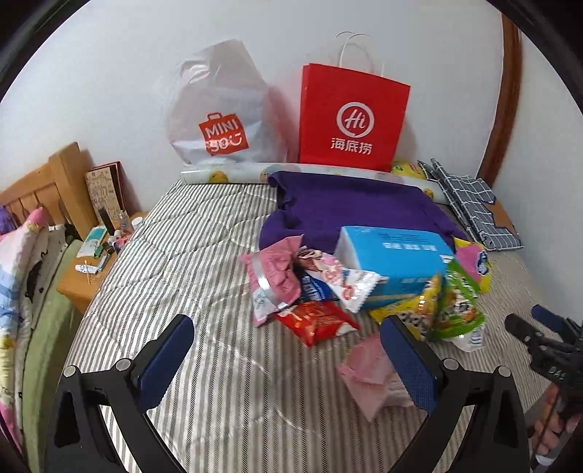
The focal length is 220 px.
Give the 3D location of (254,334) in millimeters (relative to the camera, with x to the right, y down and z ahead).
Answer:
(-33, 81, 209)

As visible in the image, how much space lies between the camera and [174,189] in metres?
0.436

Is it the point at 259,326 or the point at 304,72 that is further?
the point at 304,72

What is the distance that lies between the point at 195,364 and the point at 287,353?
89 mm

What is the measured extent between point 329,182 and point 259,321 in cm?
32.5

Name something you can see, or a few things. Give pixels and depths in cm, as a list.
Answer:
- red packet [315,322]: 18.7 cm
- striped bed [175,262]: 27.7 cm
- purple cloth [346,207]: 39.8 cm
- blue box [395,258]: 21.9 cm
- red paper bag [352,116]: 40.9 cm

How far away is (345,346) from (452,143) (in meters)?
0.720

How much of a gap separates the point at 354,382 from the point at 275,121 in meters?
0.486

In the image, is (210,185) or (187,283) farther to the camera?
(210,185)

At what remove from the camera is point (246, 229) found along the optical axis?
1.122 feet

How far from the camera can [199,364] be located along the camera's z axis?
180mm

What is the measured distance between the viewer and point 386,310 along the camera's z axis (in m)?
0.220

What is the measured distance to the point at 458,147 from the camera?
1.697ft

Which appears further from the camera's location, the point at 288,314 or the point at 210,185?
the point at 210,185

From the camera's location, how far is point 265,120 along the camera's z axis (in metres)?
0.395

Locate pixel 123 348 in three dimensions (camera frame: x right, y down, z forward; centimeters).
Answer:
(-17.4, 10.2, 17.5)

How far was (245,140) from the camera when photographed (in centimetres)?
41.3

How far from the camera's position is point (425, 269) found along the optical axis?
21.2 centimetres
